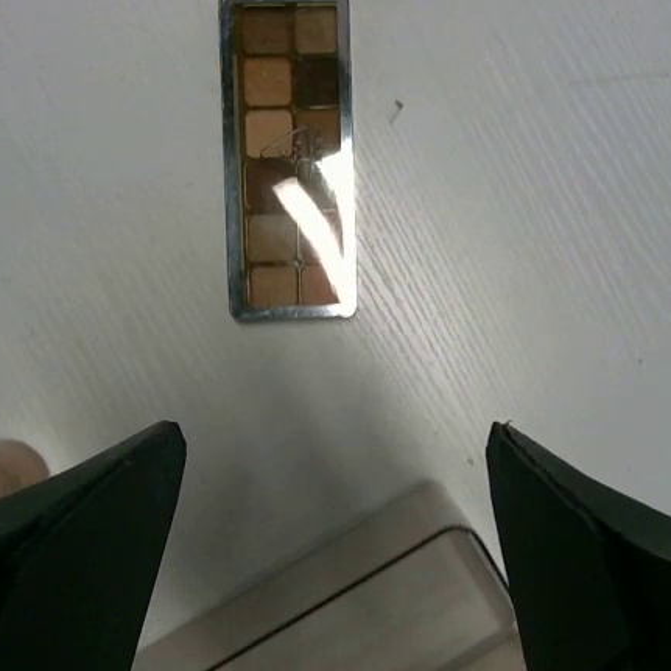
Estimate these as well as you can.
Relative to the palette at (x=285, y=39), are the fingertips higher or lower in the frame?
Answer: lower
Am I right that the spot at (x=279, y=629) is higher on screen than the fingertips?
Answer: no
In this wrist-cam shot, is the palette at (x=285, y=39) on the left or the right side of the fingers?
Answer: left
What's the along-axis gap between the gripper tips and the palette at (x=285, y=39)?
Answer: about 18cm
